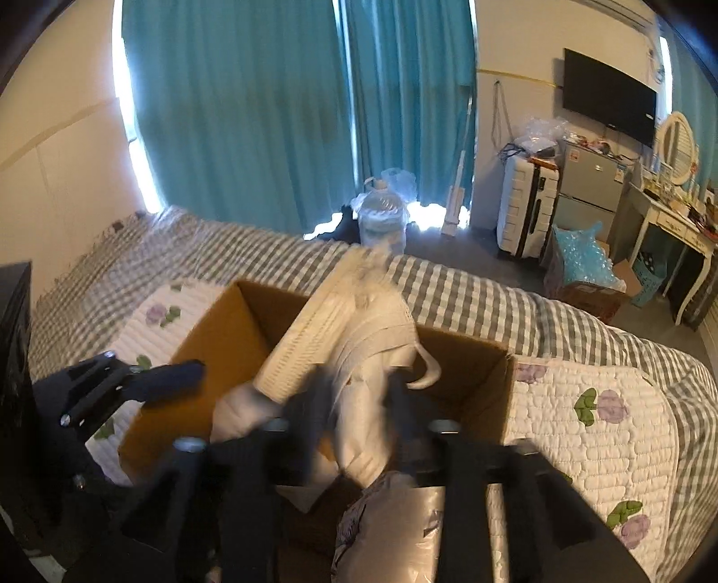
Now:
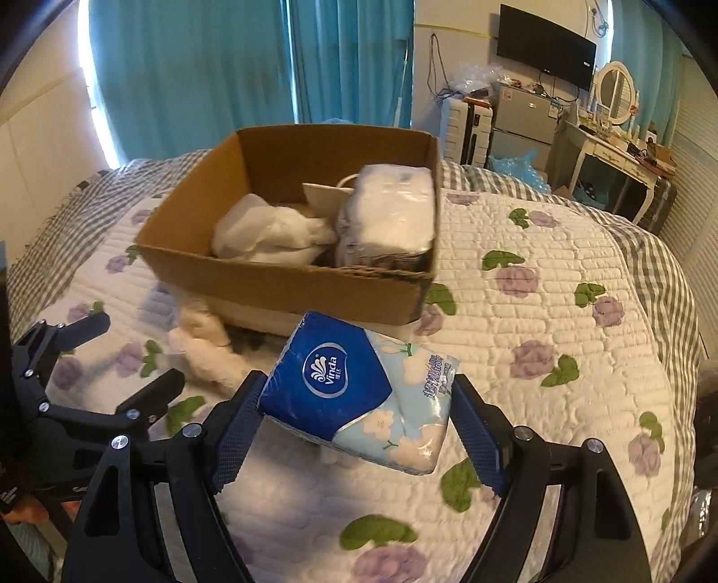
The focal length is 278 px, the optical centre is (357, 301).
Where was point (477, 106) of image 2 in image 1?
[543, 168]
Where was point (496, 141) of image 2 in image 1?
[560, 208]
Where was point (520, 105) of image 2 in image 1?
[586, 168]
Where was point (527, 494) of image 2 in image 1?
on the gripper
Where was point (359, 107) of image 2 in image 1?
[420, 158]
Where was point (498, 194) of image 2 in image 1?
[570, 360]
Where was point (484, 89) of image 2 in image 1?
[551, 148]
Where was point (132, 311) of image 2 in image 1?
hidden
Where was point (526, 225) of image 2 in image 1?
[590, 421]
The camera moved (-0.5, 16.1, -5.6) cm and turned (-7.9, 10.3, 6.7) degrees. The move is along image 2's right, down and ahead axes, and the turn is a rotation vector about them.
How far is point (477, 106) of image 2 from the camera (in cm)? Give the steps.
Match in image 1: (543, 168)
Lens distortion: too large to triangulate
Depth ≈ 115.3 cm
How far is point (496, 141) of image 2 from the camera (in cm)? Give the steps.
Match in image 1: (560, 208)
Lens distortion: too large to triangulate
Depth ≈ 128.7 cm
